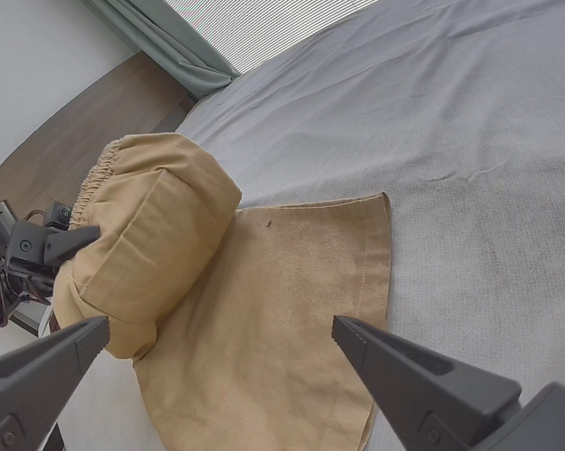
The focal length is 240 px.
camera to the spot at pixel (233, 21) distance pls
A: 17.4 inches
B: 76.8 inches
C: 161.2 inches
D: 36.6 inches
D
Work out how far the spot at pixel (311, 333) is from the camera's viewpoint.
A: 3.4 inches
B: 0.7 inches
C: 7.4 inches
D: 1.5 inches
C
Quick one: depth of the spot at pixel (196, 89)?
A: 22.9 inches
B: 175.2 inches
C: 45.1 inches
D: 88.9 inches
C
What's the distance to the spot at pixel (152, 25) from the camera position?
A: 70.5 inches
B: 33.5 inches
B
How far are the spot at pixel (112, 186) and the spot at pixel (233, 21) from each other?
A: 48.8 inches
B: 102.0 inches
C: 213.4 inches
A
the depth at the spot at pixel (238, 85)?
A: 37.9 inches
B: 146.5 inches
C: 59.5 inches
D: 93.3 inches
A
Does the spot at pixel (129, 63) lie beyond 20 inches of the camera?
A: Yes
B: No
A
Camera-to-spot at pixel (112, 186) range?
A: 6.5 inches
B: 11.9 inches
A
